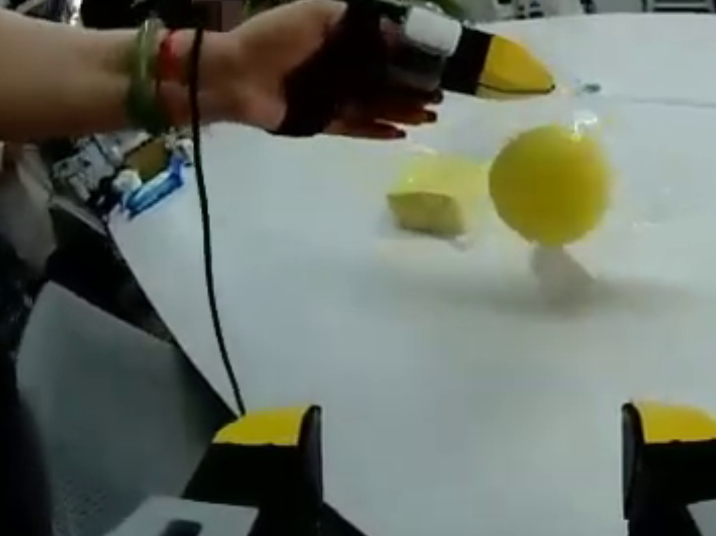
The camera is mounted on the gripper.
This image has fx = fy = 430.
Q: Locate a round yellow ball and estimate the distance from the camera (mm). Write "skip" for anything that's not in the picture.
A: (551, 184), 231mm
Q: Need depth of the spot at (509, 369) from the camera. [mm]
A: 262
